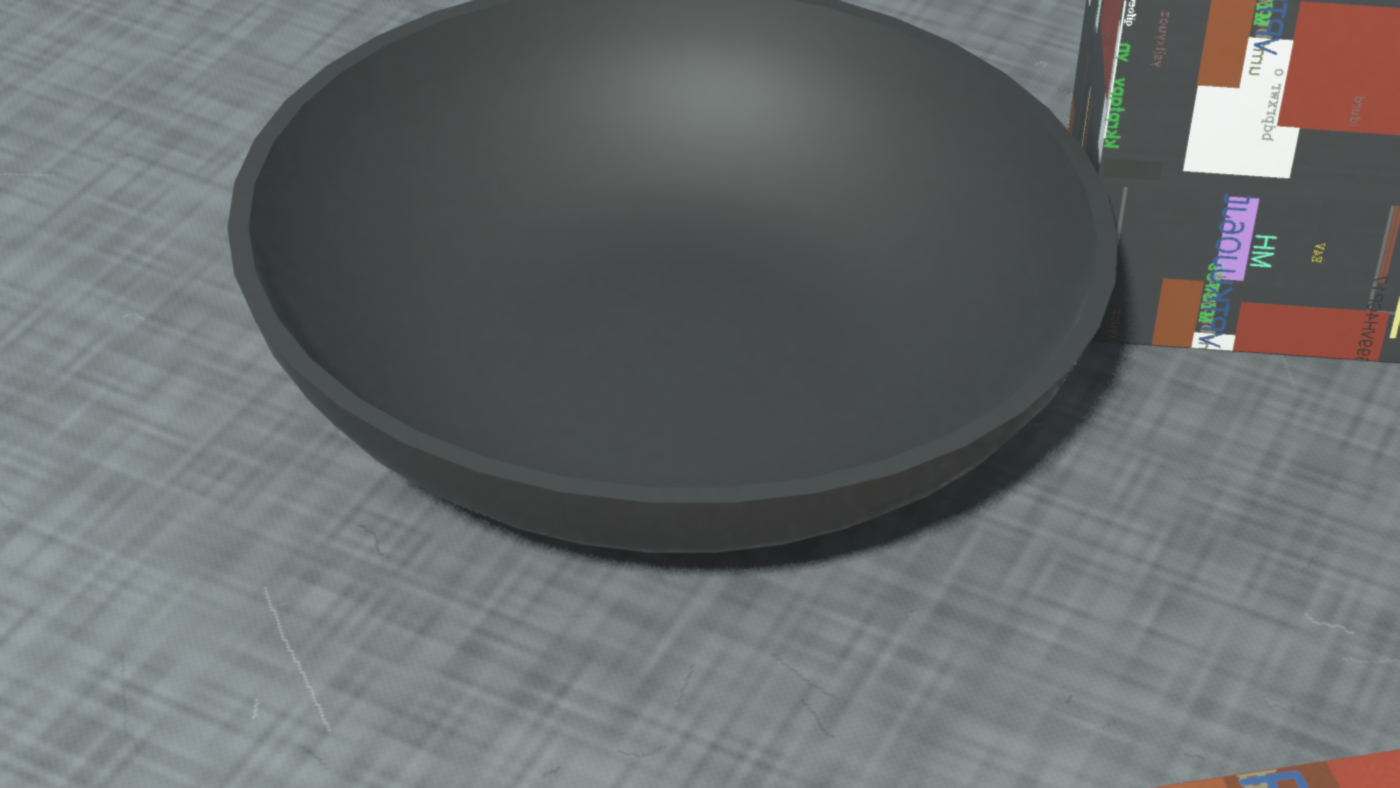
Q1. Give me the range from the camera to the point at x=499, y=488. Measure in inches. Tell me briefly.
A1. Around 14.8 inches.

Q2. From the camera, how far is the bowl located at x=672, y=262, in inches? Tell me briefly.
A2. 18.0 inches or so.

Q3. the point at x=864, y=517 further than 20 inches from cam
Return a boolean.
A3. false

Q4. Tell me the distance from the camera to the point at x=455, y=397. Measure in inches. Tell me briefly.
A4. Somewhere near 16.9 inches.

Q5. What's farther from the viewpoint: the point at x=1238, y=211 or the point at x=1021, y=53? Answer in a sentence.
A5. The point at x=1021, y=53 is the more distant one.

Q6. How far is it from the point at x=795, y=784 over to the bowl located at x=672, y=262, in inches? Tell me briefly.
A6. Estimated: 4.3 inches.

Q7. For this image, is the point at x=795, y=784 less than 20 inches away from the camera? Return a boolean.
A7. true

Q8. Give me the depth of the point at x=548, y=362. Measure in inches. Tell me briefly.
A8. 17.2 inches from the camera.

